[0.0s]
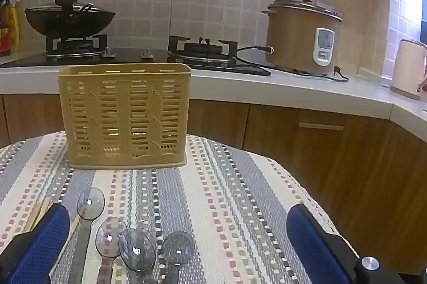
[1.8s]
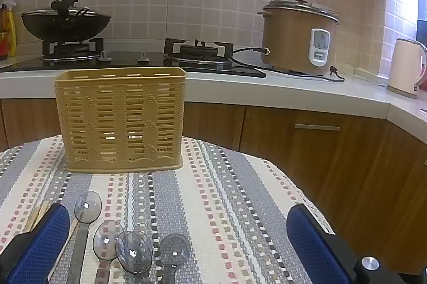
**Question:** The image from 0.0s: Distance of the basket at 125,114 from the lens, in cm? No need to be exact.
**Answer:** Close to 35 cm.

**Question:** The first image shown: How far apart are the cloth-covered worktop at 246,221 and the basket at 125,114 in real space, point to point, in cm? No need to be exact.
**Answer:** About 21 cm.

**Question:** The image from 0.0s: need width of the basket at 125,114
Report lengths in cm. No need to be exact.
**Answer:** 18 cm, roughly.

